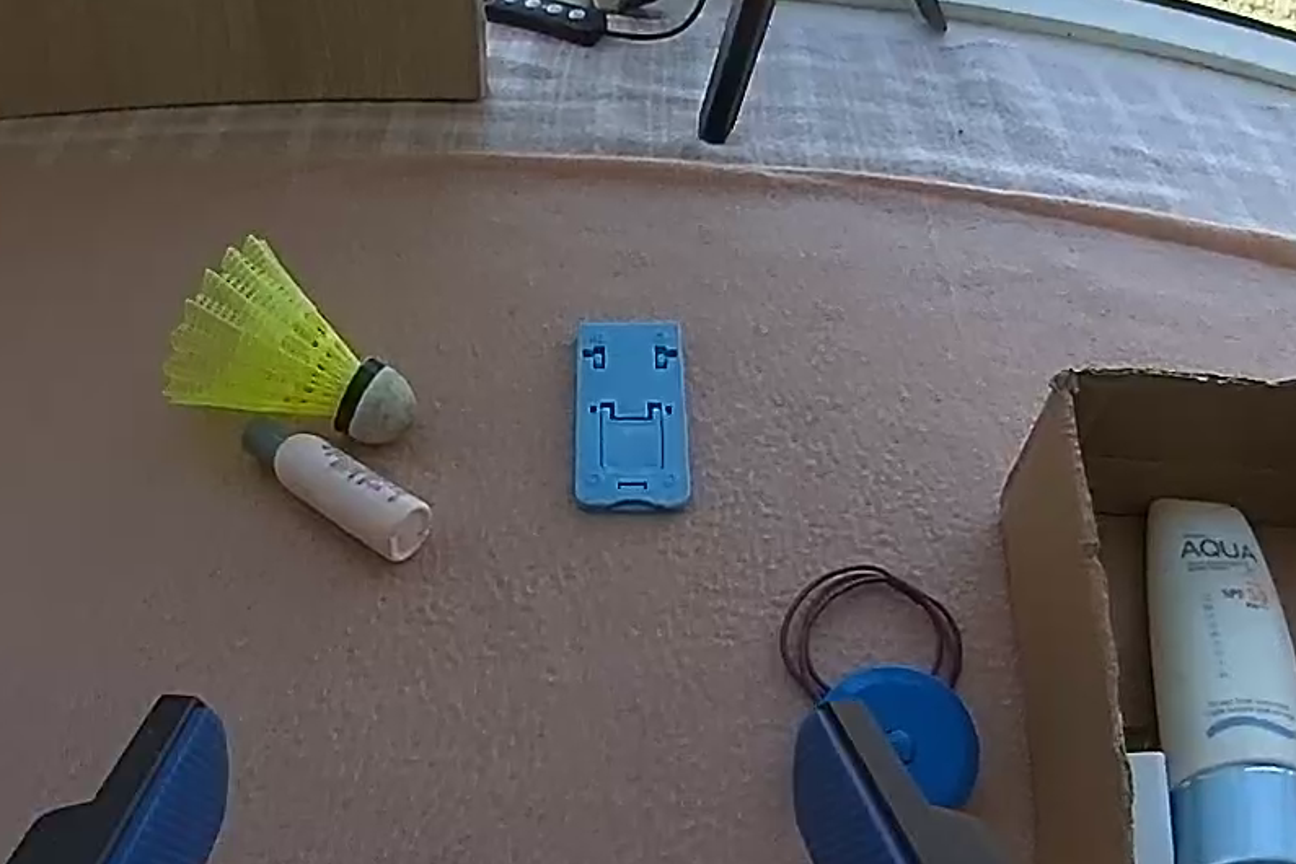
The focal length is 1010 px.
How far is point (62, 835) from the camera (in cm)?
8.3
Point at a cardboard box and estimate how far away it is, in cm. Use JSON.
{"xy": [1047, 511], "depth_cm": 25.7}
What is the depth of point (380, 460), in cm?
33.6
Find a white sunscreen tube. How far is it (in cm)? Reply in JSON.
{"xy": [1223, 674], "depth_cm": 21.8}
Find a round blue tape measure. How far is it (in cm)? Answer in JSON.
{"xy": [918, 727], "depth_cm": 24.9}
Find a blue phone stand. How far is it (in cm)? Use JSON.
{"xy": [633, 414], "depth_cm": 33.3}
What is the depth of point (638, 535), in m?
0.311
